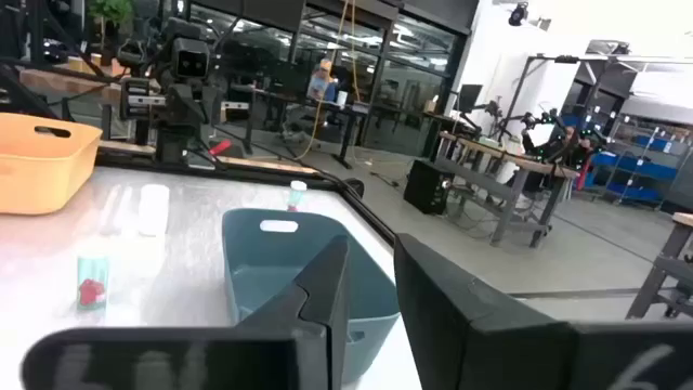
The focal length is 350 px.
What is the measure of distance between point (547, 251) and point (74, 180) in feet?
12.042

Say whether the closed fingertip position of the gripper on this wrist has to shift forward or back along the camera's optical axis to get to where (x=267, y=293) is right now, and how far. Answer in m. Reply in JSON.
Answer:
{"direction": "forward", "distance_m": 0.285}

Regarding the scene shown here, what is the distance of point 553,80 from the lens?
4.688 meters

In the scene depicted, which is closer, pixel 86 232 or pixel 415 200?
pixel 86 232

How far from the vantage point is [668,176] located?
4779mm

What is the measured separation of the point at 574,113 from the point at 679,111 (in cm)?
119.1

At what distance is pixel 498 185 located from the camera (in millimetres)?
3195

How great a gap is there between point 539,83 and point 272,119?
11.746 ft

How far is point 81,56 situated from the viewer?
176.2 centimetres

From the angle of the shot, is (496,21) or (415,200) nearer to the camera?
(415,200)

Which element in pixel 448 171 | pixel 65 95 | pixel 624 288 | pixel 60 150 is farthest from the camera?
pixel 448 171

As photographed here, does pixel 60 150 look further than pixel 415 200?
No

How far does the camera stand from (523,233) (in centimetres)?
365.5

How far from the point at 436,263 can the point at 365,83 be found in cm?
511.4

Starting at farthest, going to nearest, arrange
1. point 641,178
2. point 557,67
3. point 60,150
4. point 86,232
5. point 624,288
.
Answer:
point 641,178, point 557,67, point 624,288, point 60,150, point 86,232

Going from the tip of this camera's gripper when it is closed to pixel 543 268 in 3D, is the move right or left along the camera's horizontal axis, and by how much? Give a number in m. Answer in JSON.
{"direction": "right", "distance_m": 1.633}

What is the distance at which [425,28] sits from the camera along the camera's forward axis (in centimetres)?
503.0

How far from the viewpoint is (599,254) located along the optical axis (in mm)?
3590

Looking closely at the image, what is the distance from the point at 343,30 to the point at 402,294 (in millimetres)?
5034

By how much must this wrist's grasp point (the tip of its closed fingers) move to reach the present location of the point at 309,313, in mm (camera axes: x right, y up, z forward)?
(-17, -2, -48)

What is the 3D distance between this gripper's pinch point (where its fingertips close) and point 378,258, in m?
0.450

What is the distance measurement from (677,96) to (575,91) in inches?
46.18

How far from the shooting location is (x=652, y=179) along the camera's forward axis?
4.960 metres

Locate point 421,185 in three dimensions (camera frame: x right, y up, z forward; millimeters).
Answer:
(823, 87, 3731)

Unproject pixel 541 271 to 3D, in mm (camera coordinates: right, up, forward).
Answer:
(1587, -619, 2802)

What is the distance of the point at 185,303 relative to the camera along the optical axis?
0.350m

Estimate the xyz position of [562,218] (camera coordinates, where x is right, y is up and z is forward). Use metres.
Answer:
(2.739, -0.304, 4.380)
